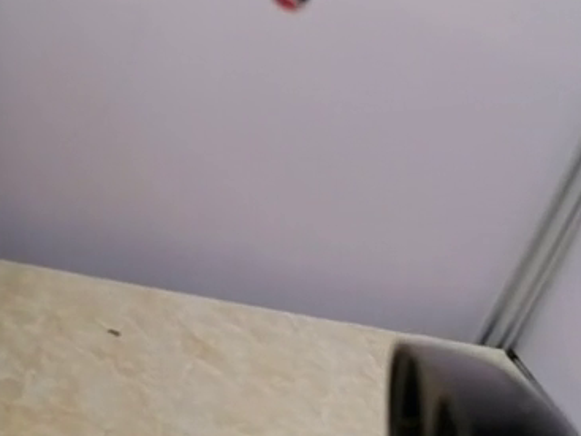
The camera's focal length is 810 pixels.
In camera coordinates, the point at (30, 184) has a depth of 724 millimeters.
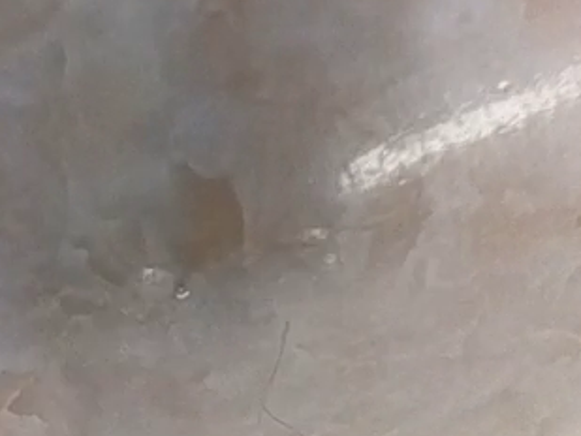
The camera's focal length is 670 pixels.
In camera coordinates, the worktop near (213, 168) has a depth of 122 millimeters.
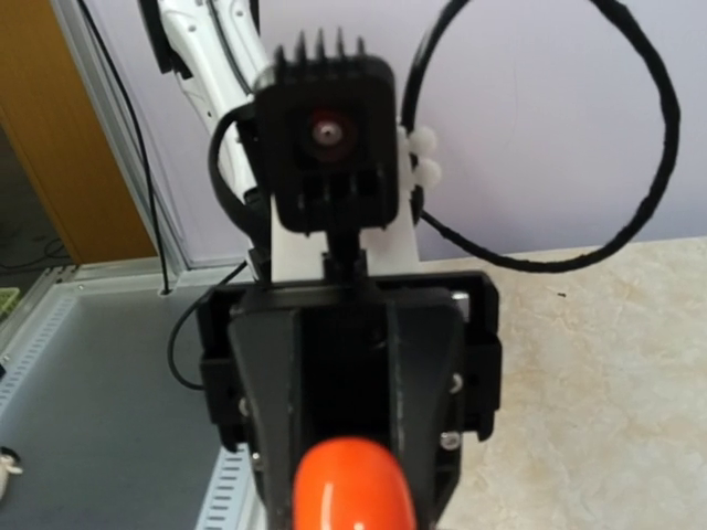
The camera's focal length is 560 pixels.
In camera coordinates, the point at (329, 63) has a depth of 129 millimeters.
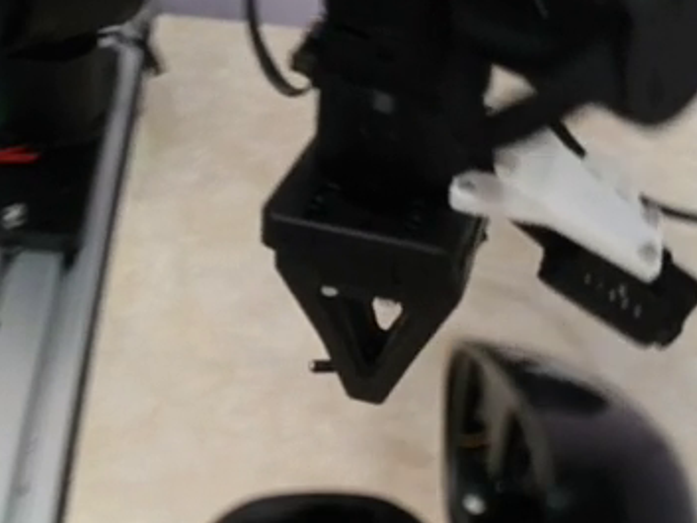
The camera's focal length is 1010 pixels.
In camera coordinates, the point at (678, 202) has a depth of 623 millimeters.
